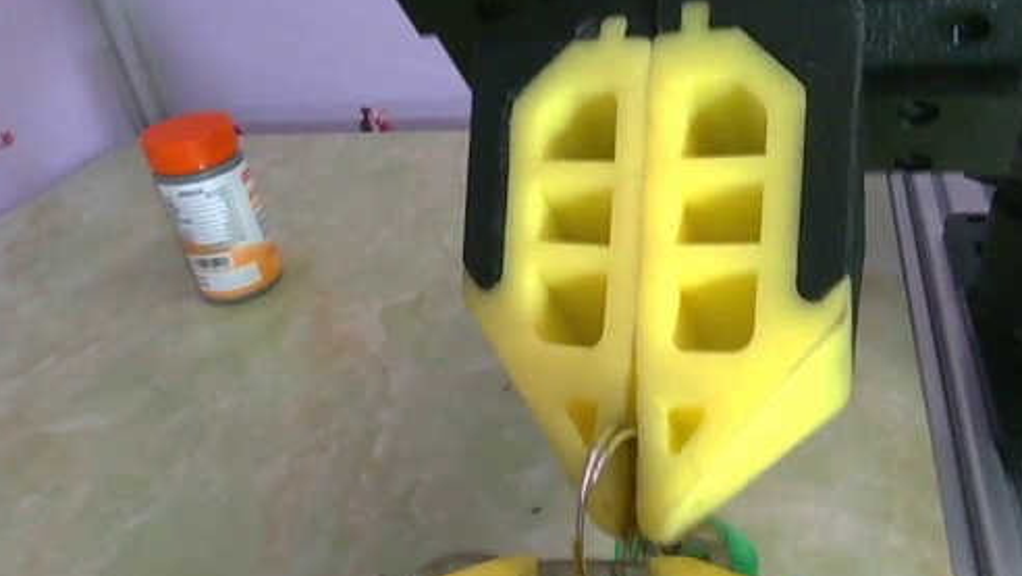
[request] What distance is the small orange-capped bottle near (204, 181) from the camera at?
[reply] Approximately 46.9 cm.
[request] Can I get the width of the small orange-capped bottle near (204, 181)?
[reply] About 5.0 cm.
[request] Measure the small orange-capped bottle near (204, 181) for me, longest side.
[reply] It measures roughly 11.4 cm.
